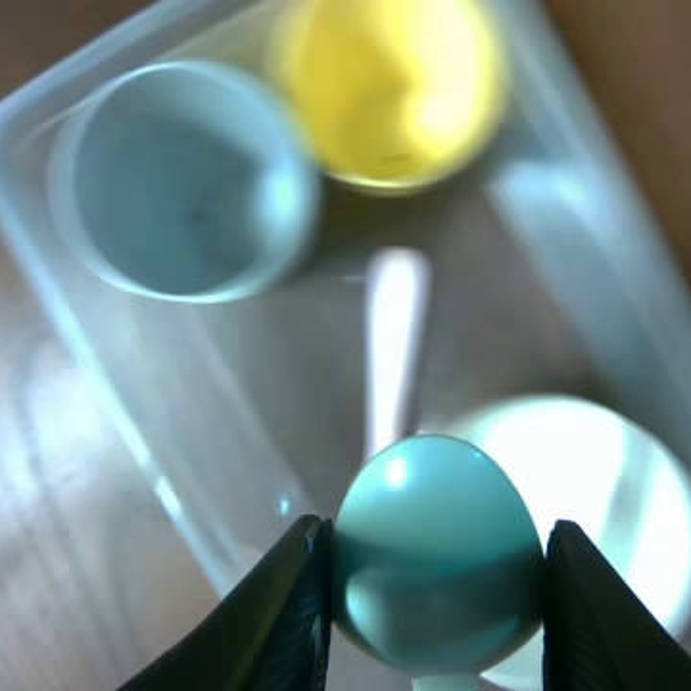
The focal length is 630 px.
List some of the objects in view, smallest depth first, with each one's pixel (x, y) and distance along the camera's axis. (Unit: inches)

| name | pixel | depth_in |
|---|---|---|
| yellow cup | [388, 96] | 9.9 |
| white plastic utensil | [398, 279] | 12.1 |

